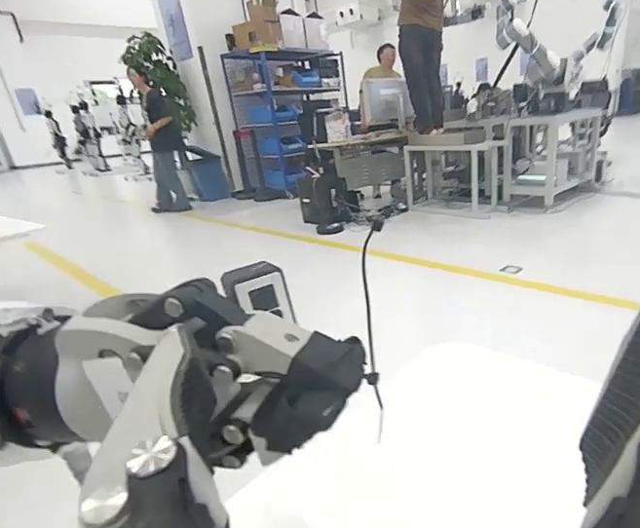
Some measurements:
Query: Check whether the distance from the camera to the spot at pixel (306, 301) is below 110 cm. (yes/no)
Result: no
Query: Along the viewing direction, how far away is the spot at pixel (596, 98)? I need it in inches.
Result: ~151.9 in
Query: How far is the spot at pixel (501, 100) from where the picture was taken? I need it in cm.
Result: ~385.1 cm
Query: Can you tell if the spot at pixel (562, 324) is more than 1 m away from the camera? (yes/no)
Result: yes
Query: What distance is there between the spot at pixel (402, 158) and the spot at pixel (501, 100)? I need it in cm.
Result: ~104.0 cm
